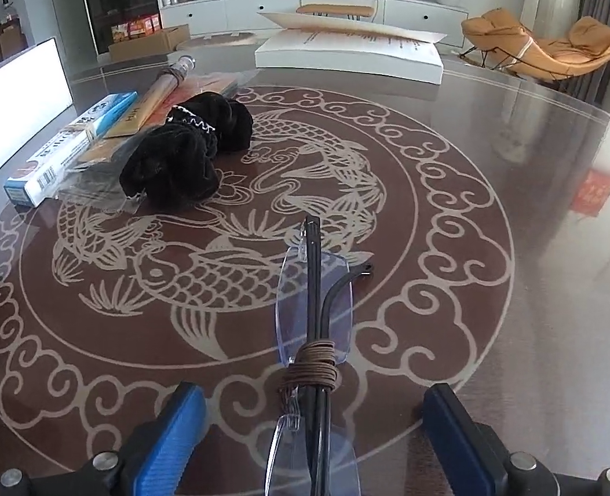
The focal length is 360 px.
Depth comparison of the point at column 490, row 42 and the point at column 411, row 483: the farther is the point at column 490, row 42.
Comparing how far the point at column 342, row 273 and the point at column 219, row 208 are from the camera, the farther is the point at column 219, row 208.
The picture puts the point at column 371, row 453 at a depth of 10.4 cm.
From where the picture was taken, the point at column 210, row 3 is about 233.2 cm away.
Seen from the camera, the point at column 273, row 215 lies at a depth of 18.6 cm.
